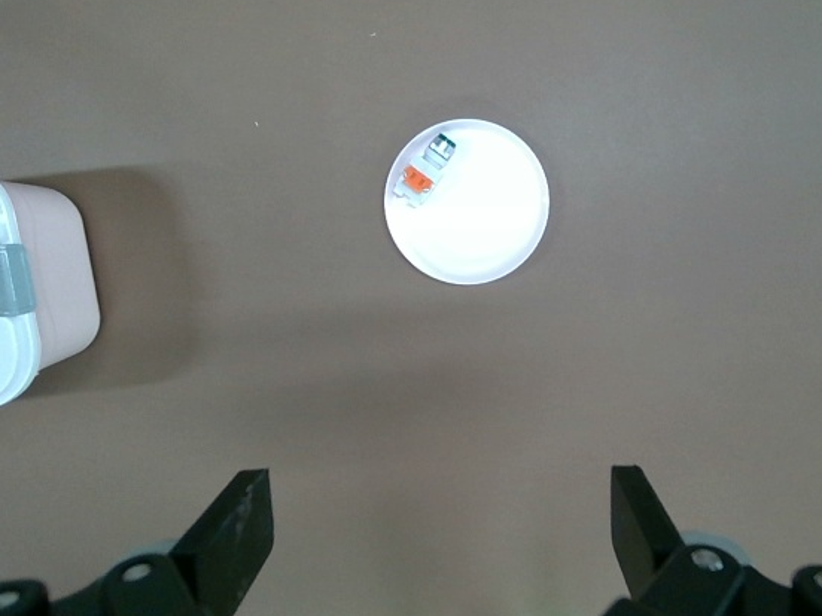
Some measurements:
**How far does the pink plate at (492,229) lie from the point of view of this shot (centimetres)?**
About 66.2 cm from the camera.

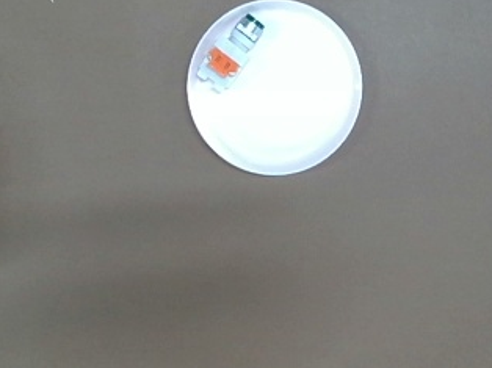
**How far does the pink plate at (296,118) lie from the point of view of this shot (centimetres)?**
About 65.6 cm from the camera.

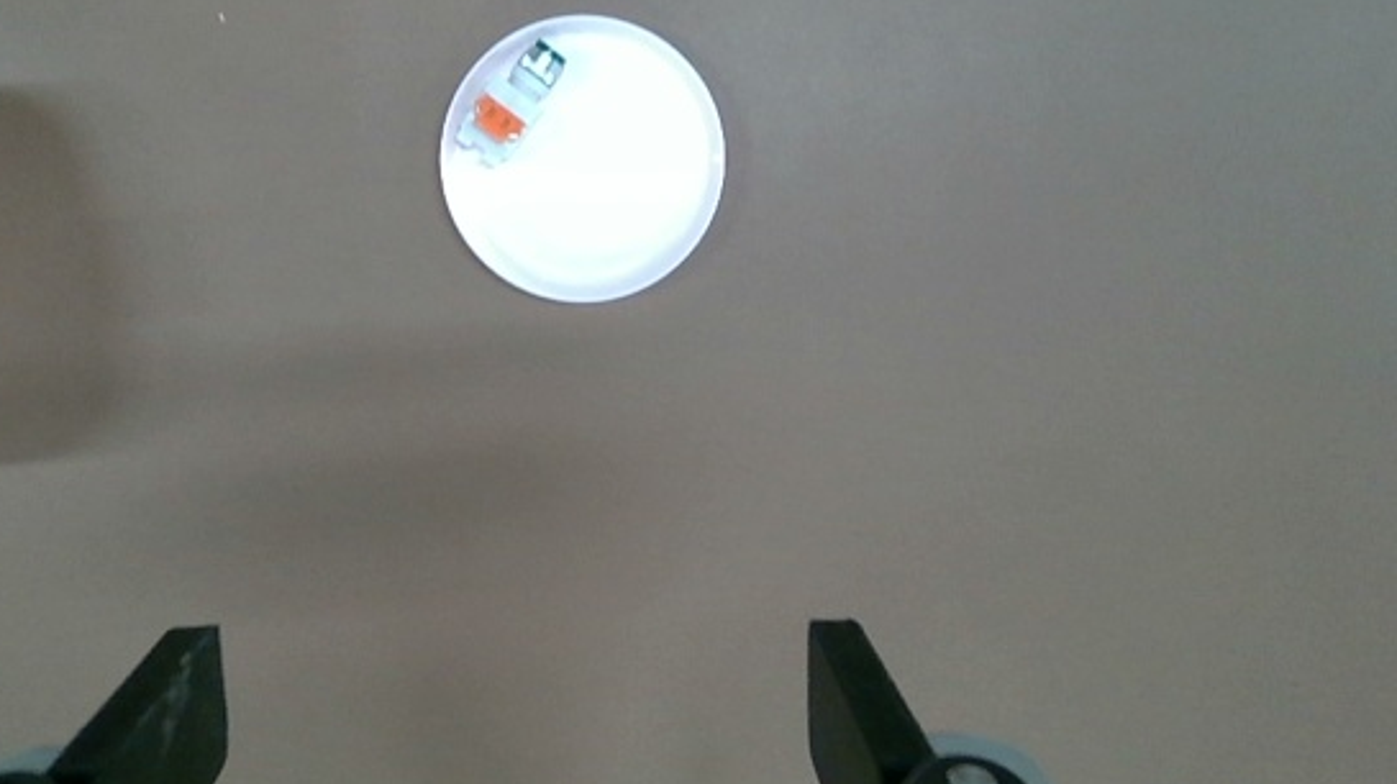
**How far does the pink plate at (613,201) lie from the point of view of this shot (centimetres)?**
About 66.0 cm from the camera.

